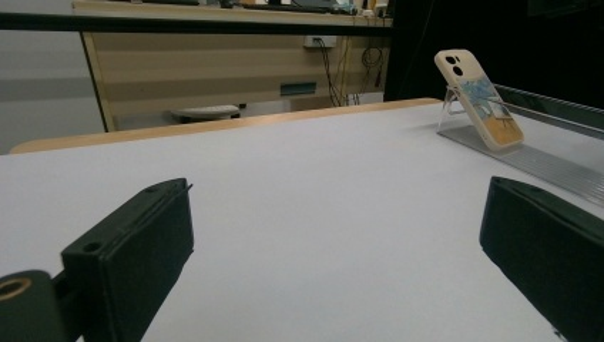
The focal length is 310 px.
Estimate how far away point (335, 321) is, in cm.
18.3
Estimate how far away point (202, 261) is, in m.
0.220
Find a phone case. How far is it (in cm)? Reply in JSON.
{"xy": [479, 97], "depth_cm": 44.2}
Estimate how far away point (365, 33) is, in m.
1.316
